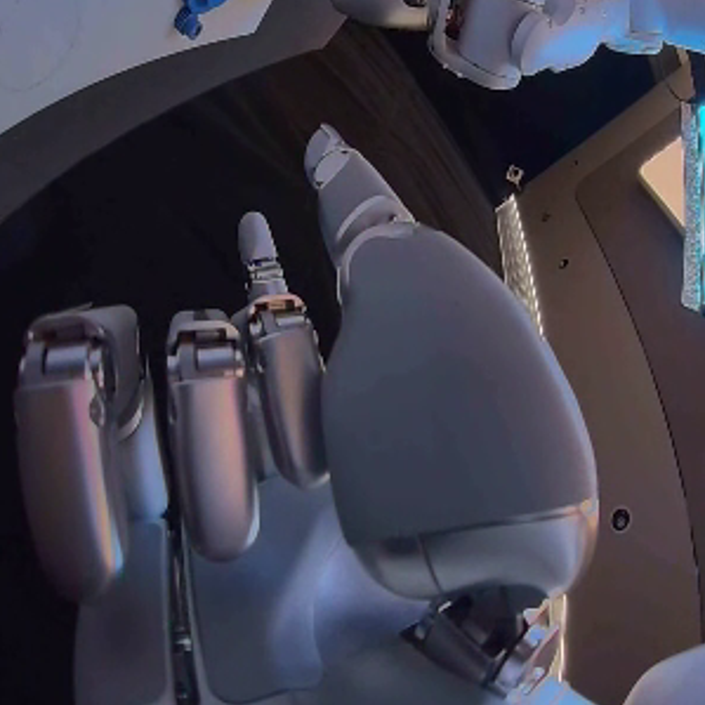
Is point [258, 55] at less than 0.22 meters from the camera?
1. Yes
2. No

2

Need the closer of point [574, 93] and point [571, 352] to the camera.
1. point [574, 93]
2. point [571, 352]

2

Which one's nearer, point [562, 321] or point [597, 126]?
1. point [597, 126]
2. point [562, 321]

2

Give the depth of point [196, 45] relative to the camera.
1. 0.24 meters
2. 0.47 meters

1

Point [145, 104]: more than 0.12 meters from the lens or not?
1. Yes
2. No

1

